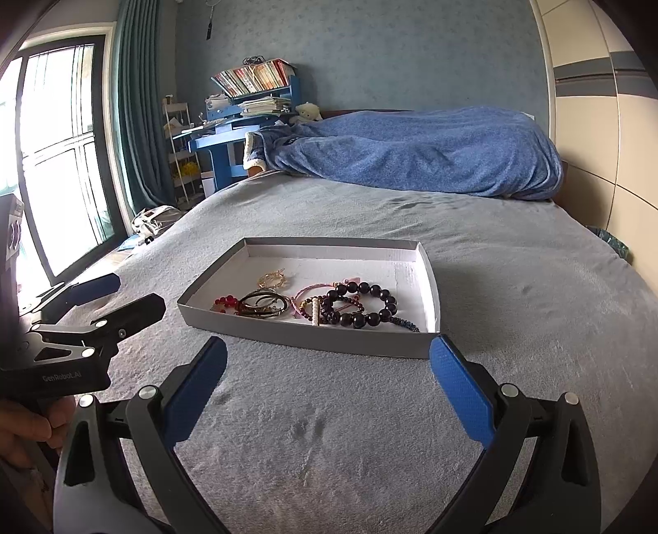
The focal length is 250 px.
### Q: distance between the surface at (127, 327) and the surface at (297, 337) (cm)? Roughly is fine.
16 cm

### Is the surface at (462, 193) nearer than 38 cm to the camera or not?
No

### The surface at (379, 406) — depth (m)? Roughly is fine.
0.18 m

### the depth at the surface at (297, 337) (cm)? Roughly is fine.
24 cm

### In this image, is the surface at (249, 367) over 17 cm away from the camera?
Yes

